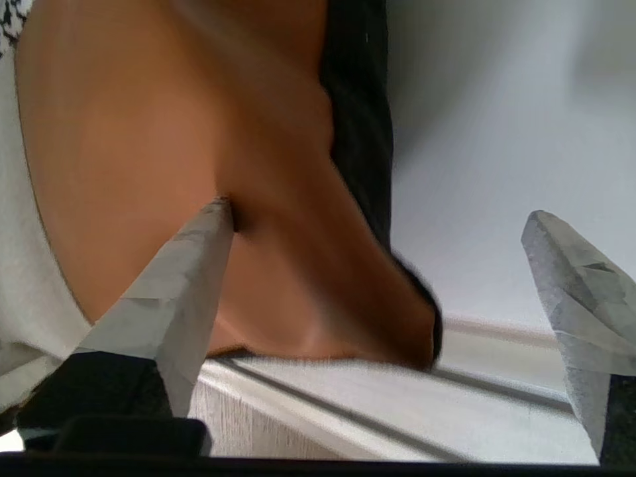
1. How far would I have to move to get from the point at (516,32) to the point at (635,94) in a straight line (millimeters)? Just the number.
52
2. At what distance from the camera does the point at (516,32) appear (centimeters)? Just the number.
16.4
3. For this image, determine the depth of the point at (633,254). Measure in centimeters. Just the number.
14.1
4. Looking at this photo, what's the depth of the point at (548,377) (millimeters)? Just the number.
170
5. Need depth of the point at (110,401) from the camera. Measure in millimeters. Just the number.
68
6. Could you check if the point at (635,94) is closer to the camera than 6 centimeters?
nope
